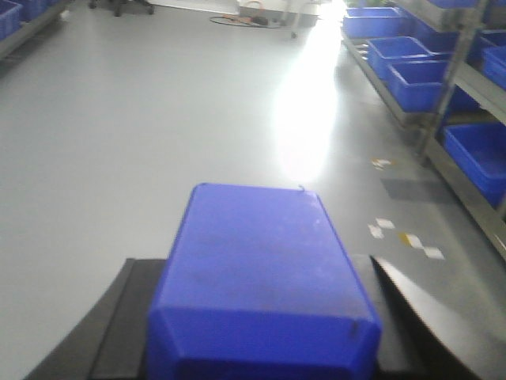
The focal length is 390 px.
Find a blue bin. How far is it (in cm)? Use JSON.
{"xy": [261, 298], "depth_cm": 7.5}
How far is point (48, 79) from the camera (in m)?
2.510
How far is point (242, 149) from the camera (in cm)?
209.6
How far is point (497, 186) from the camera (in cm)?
157.5
